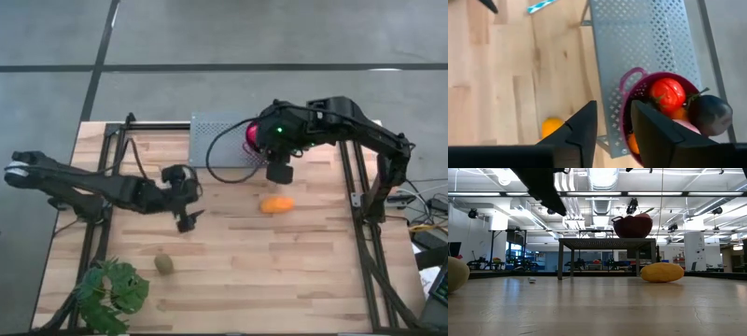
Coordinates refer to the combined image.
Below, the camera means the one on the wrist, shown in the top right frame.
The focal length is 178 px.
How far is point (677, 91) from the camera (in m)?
0.264
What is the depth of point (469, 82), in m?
0.388
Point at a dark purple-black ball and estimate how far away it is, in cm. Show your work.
Position in the image: (709, 115)
Edges: (697, 128), (723, 101)
Apparent span = √((723 − 697)² + (128 − 101)²) = 37 px
Physical span ≈ 5.1 cm
Depth = focal length × physical span ÷ apparent span = 178 × 5.1 ÷ 37 = 24.5 cm
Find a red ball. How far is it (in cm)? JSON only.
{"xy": [667, 93], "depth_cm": 26.3}
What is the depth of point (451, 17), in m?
0.397
